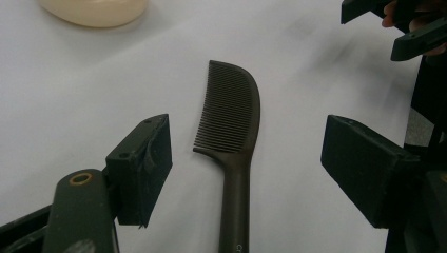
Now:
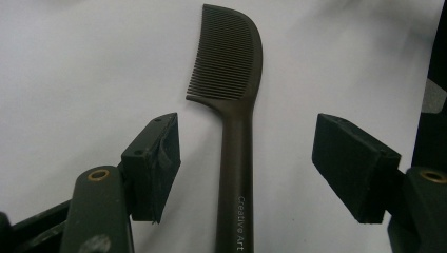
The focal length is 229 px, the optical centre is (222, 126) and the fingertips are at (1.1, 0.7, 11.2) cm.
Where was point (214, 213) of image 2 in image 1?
out of view
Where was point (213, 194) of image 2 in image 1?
[213, 239]
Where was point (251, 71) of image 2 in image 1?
[250, 124]
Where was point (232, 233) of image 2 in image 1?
out of view
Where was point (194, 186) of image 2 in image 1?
[197, 231]
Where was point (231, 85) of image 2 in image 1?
[232, 138]
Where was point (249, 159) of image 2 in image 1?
[246, 209]
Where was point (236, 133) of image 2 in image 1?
[236, 185]
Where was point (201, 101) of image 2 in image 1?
[206, 153]
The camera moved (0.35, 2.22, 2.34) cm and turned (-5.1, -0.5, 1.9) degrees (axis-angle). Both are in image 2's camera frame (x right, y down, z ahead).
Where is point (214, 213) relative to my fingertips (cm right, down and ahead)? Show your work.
Same point in image 1: out of view, so can't triangulate
Depth by eye ≈ 13.1 cm
Right of the camera = (x − centre x) × depth ÷ focal length = (214 − 222) × 13.1 ÷ 229 = -0.5 cm
Down from the camera = (y − centre y) × depth ÷ focal length = (213 − 126) × 13.1 ÷ 229 = 5.0 cm
From the fingertips = (right, down, depth) − fingertips = (-0.5, 5.0, 13.1) − (1.1, 0.7, 11.2) = (-1.6, 4.3, 1.9) cm
Between the fingers? no
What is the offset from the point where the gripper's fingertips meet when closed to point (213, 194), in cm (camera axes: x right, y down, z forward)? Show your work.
Same point in image 1: (213, 239)
Lens distortion: small
Corrected for the turn = (213, 239) rotated by (5.1, 0.5, -1.9) degrees = (219, 215)
Disparity in y = 215 − 194 = 21 px
Pixels from centre = 215 − 126 = 89 px
Depth = (focal length × move down − pixels from centre × move ahead) ÷ disparity = (229 × 2.22 − 89 × 2.34) ÷ 21 = (508.38 − 208.26) ÷ 21 = 300.12 ÷ 21 = 14.3 cm
Right of the camera = (x − centre x) × depth ÷ focal length = (213 − 222) × 14.3 ÷ 229 = -0.6 cm
Down from the camera = (y − centre y) × depth ÷ focal length = (194 − 126) × 14.3 ÷ 229 = 4.2 cm
From the fingertips = (right, down, depth) − fingertips = (-0.6, 4.2, 14.3) − (1.1, 0.7, 11.2) = (-1.7, 3.5, 3.1) cm
Between the fingers? no
